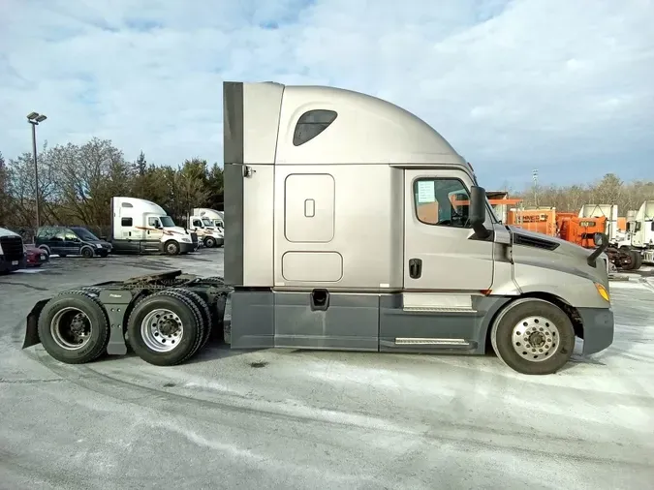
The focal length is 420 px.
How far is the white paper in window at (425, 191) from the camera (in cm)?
528.1
